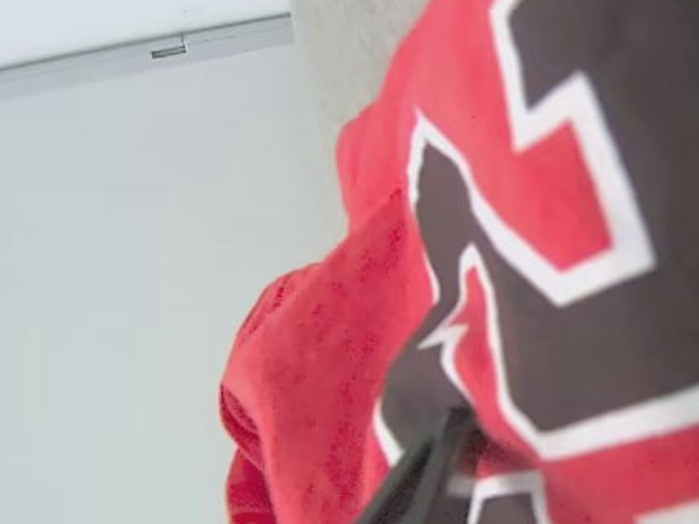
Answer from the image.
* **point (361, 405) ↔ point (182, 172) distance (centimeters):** 86.8
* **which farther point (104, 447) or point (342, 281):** point (104, 447)
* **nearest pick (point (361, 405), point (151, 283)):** point (361, 405)
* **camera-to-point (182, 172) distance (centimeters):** 100.3
